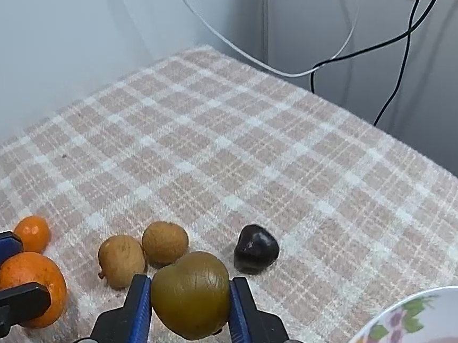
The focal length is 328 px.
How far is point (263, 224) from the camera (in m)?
0.202
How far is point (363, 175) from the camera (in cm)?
21.7
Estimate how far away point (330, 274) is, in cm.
17.4
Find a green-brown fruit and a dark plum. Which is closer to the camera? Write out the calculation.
Green-brown fruit: at (191, 293), depth ≈ 11.0 cm
Dark plum: at (256, 248), depth ≈ 17.3 cm
Depths: 11.0 < 17.3
Answer: green-brown fruit
